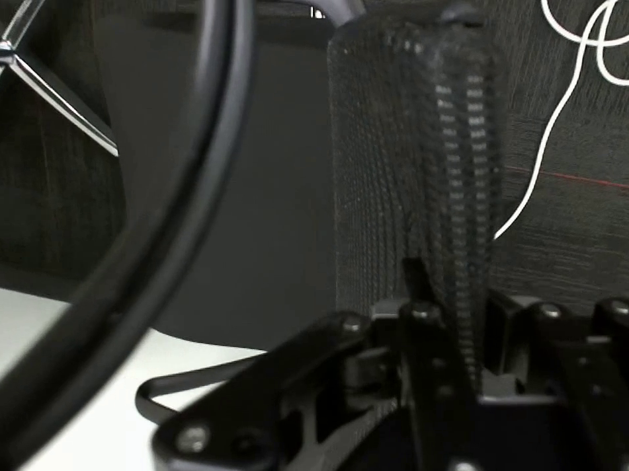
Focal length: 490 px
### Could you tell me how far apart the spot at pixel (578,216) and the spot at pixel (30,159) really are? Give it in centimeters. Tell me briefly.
Around 136.0 centimeters.

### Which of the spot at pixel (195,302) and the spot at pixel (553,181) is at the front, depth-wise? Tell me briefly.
The spot at pixel (195,302) is the nearer one.

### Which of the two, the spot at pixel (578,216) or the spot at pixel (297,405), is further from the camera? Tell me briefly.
It would be the spot at pixel (578,216).

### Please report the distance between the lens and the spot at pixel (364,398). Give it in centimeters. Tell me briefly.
Its depth is about 12.3 centimeters.

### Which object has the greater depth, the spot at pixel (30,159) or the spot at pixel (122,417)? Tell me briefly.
The spot at pixel (30,159) lies farther out.

